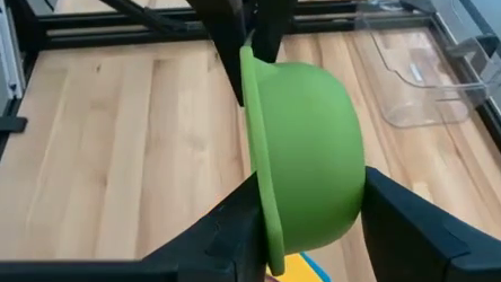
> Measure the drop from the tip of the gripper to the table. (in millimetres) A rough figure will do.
362
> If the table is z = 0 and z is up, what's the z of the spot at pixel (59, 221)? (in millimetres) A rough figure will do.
0
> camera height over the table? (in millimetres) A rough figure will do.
461
